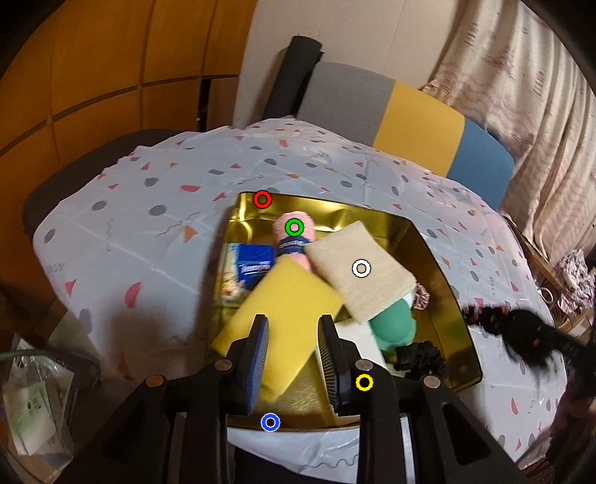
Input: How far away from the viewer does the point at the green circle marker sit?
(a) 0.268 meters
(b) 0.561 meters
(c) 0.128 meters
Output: a
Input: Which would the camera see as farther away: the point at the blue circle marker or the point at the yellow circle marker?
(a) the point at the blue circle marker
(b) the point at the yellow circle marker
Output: a
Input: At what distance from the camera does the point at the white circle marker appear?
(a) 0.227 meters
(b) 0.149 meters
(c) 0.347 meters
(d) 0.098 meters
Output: a
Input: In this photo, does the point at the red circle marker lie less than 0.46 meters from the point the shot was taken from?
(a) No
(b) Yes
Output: b
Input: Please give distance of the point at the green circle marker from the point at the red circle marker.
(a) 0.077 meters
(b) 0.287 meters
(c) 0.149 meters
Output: a
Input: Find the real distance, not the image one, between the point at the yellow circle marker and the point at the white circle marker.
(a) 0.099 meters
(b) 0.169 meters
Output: b
